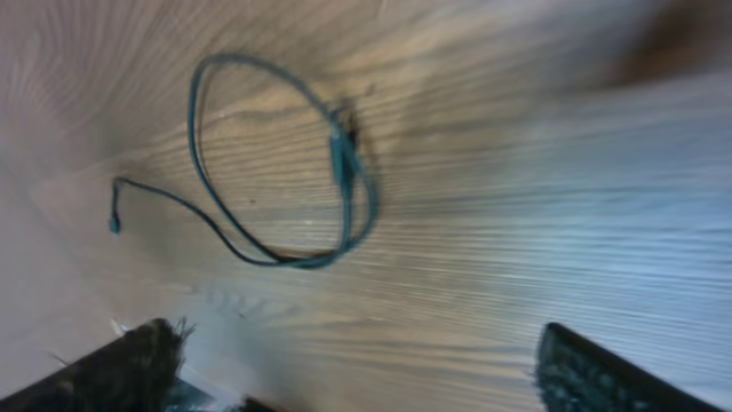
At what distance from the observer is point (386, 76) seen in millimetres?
162

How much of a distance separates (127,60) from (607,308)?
33.3cm

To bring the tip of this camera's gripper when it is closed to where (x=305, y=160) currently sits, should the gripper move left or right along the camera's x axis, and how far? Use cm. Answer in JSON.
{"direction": "left", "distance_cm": 3.3}

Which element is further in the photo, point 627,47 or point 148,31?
point 148,31

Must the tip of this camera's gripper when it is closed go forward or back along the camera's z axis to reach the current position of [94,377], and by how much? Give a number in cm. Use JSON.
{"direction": "back", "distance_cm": 3.0}

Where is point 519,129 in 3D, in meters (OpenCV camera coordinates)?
(0.060, -0.029, 0.142)

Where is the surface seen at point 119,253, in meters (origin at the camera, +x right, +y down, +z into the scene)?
(-0.338, 0.068, 0.512)

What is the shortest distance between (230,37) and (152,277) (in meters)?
0.393

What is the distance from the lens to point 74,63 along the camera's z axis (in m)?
0.315

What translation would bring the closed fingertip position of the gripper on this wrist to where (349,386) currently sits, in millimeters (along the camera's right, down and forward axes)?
(-12, 125, 231)

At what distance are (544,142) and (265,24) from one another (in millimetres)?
142

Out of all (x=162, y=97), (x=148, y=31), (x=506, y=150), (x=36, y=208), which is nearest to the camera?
(x=506, y=150)

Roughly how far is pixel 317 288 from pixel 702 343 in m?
0.213

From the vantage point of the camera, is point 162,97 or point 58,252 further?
point 58,252

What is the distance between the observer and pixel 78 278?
77.0 centimetres

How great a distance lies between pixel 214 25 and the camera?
0.204 m

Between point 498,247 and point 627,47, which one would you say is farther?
point 498,247

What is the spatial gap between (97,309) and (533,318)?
904mm

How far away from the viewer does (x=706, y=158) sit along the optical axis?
11.5cm

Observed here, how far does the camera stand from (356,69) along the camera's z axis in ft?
0.552

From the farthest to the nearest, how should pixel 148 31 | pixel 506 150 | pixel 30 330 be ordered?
pixel 30 330, pixel 148 31, pixel 506 150

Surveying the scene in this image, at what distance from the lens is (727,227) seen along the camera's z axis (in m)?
0.121

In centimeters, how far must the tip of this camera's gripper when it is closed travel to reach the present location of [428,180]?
9.8

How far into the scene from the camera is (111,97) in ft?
1.012

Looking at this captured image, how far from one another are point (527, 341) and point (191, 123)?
0.819 ft

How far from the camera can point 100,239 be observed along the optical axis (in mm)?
532

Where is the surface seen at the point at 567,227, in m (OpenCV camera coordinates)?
(0.083, 0.009, 0.150)
